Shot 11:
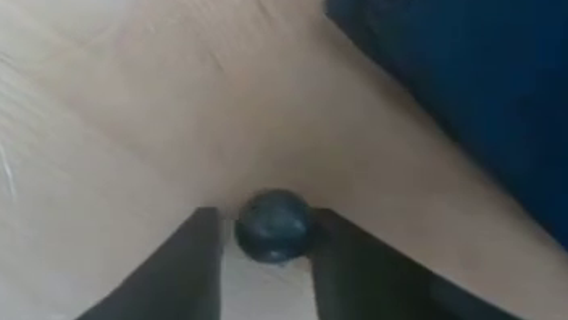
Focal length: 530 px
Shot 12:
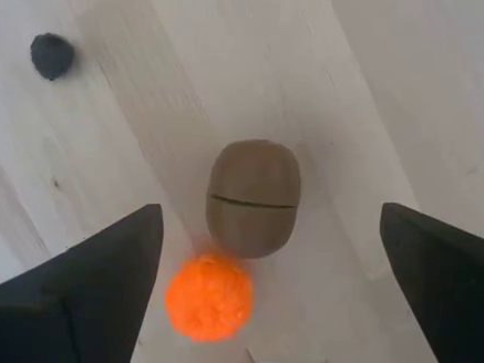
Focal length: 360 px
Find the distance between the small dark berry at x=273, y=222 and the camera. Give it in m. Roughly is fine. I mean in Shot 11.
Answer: 0.10 m.
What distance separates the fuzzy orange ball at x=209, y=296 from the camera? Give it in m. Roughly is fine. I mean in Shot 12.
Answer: 0.20 m.
